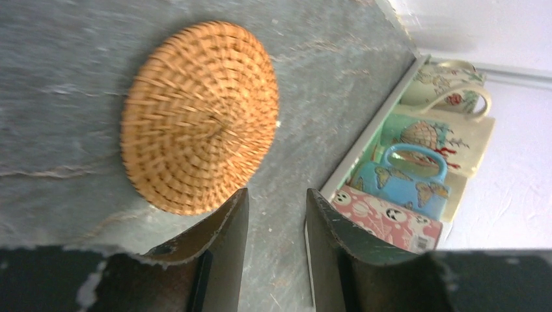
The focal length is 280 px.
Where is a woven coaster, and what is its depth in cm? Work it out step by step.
Pixel: (198, 123)
Endpoints: (148, 201), (251, 33)
Size in pixels = sqrt((251 - 148)^2 + (201 - 33)^2) = 197 px
True size: about 9.5 cm
Distance = focal length * true size / size in pixels = 280 * 9.5 / 197 = 13.5 cm
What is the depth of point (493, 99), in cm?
59.8
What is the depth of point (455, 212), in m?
0.457
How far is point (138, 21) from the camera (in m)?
0.101
